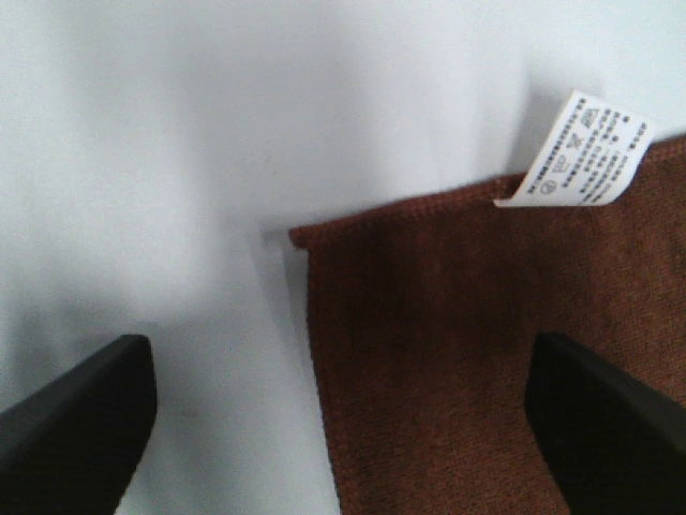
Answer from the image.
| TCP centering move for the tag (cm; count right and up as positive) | (+5.7, +4.6) |
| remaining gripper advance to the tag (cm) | 2.2 |
